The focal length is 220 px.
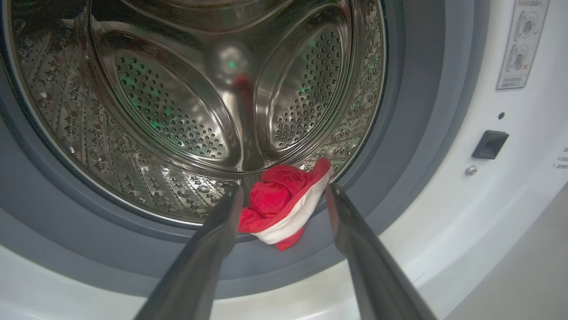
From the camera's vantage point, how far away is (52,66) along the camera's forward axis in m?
0.30

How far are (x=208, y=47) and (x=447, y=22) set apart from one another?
40.7 cm

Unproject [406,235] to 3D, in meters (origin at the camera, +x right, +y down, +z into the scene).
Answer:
(0.110, 0.057, 0.194)

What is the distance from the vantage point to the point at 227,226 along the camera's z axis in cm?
8.4

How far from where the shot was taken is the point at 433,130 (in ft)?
0.45

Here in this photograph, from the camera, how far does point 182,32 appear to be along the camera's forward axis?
1.252 ft

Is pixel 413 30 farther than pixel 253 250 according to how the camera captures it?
No

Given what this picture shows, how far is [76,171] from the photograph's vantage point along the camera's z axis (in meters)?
0.20

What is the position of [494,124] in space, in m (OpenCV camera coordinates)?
(0.146, -0.034, 0.145)

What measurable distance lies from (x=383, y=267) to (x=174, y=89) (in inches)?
19.44

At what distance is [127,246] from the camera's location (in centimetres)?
19.1

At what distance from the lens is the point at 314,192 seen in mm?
232

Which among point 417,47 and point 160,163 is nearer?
point 417,47

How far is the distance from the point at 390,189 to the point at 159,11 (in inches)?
18.19

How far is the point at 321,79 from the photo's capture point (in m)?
0.46

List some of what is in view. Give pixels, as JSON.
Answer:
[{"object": "white band", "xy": [294, 219]}]

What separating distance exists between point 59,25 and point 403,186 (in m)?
0.51

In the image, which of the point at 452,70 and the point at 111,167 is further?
the point at 111,167
